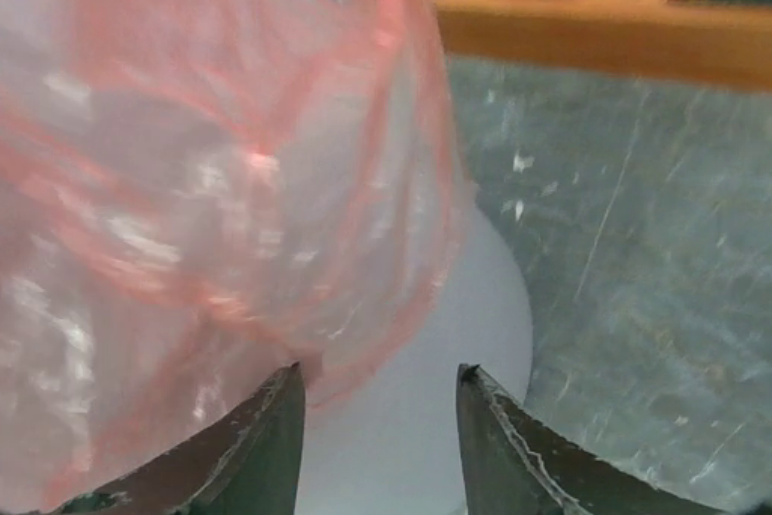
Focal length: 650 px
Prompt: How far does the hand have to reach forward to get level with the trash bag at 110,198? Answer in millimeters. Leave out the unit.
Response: 6

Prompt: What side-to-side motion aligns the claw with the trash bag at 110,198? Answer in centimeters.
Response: left 4.7

